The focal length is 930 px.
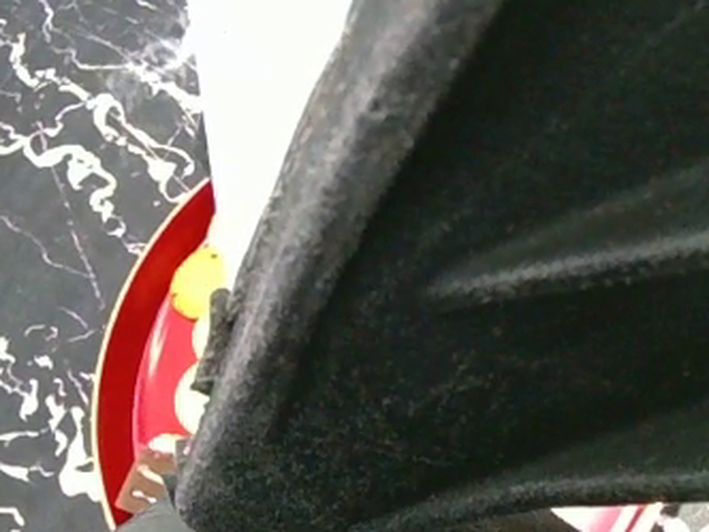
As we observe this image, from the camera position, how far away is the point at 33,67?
2.131 feet

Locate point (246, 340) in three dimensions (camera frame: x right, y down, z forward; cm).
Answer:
(-0.7, 0.5, 6.3)

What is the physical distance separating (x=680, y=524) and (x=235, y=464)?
36.8 cm

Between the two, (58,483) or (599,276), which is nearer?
(599,276)

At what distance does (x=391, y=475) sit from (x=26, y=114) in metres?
0.62

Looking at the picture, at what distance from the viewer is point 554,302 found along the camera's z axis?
60mm

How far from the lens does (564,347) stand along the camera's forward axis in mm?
63

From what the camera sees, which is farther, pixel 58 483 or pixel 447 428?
pixel 58 483

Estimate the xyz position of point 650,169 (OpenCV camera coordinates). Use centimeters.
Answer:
(1.8, -0.6, 5.4)

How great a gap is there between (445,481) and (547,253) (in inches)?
0.92

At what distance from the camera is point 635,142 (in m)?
0.05

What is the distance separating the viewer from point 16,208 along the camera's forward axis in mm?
599

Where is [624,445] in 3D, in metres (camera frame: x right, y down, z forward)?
(0.020, 0.014, 0.069)

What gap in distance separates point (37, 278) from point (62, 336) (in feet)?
0.15

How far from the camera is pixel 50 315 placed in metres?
0.55

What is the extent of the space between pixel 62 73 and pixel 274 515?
61.4 centimetres

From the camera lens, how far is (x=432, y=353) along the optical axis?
0.06 metres

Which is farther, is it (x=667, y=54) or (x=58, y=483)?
(x=58, y=483)

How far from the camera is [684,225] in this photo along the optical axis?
0.174 feet

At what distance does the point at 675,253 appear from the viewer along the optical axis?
2.08 inches

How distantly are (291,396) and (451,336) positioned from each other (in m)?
0.01

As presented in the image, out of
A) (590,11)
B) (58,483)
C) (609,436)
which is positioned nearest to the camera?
(590,11)

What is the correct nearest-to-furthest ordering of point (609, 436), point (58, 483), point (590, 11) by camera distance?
point (590, 11)
point (609, 436)
point (58, 483)
